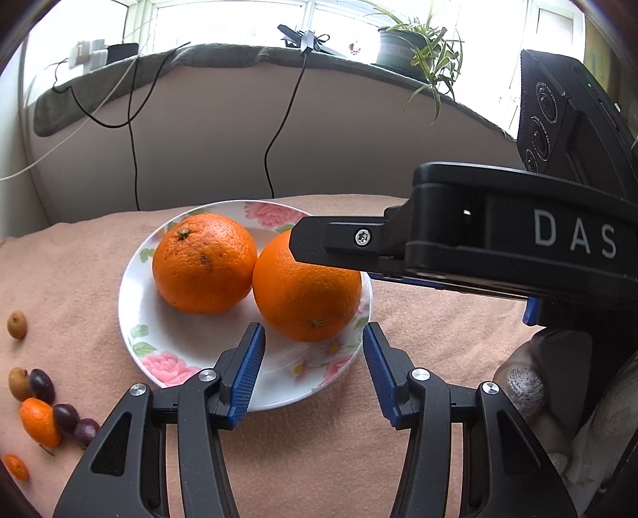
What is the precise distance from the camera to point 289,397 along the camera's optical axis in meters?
0.107

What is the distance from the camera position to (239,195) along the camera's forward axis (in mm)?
403

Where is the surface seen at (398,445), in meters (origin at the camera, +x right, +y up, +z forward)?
(0.053, -0.114, 0.117)

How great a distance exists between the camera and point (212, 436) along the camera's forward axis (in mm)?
50

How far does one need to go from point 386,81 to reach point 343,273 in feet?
1.326

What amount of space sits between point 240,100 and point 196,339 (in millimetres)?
329

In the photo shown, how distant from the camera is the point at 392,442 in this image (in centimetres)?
11.9

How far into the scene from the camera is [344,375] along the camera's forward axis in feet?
0.496

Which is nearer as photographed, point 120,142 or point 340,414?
point 340,414

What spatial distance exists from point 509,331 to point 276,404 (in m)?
0.248

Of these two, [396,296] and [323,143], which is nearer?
[396,296]

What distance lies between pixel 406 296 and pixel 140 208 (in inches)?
16.98

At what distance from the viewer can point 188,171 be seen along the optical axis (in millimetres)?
338

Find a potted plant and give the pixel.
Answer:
(415, 44)

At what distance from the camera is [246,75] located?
266mm

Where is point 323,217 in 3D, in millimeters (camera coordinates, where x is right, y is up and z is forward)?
(3, 17, 90)

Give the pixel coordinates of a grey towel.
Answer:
(222,56)

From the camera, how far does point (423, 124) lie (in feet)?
1.350
